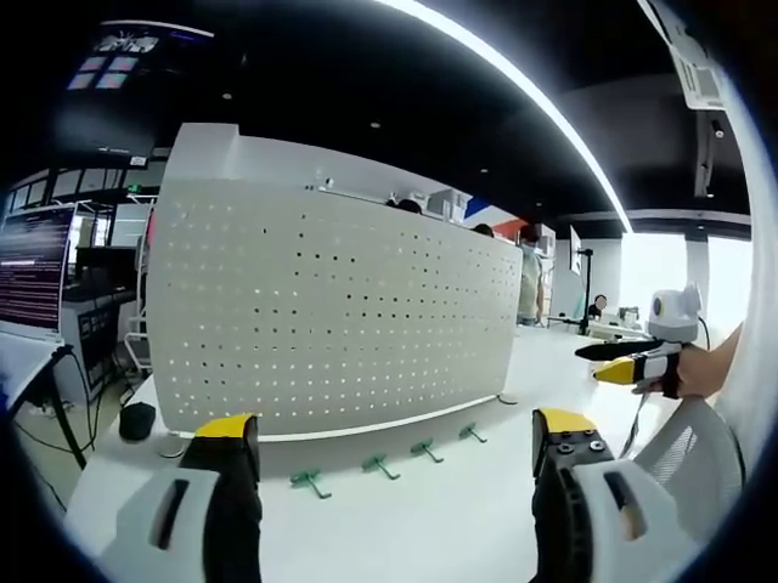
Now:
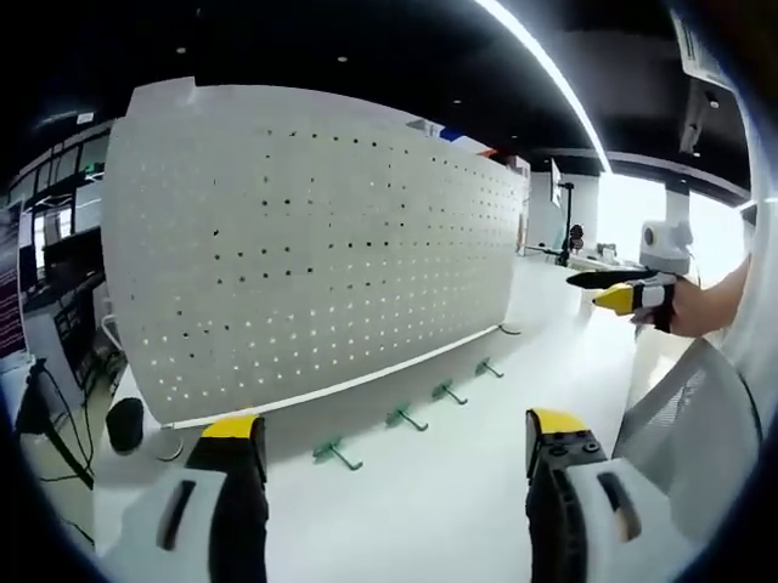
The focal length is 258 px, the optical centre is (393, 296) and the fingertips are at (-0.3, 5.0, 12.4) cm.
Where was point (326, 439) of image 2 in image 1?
[305, 469]
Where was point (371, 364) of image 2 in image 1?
[359, 419]
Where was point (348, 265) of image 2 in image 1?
[359, 330]
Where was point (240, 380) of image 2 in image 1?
[242, 410]
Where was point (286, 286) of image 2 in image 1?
[299, 339]
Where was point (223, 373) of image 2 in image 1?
[229, 401]
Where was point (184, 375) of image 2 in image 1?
[196, 396]
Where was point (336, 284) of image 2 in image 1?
[345, 345]
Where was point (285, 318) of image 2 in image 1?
[291, 366]
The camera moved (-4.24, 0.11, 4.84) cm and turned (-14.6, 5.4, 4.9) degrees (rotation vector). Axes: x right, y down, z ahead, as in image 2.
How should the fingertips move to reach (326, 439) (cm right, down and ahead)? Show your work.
Match in image 1: (305, 469)
Lens distortion: too large to triangulate
Estimated depth ≈ 25.9 cm
Right of the camera ≈ -7.7 cm
Down from the camera ≈ 16.6 cm
Offset = (right, down, depth) - fingertips = (-7.7, 16.6, 25.9) - (-0.3, 5.0, 12.4) = (-7.4, 11.6, 13.5) cm
Between the fingers? no
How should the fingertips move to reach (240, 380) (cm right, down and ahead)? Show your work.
Match in image 1: (242, 410)
Lens distortion: too large to triangulate
Estimated depth ≈ 25.9 cm
Right of the camera ≈ -18.5 cm
Down from the camera ≈ 10.2 cm
Offset = (right, down, depth) - fingertips = (-18.5, 10.2, 25.9) - (-0.3, 5.0, 12.4) = (-18.2, 5.2, 13.5) cm
Between the fingers? no
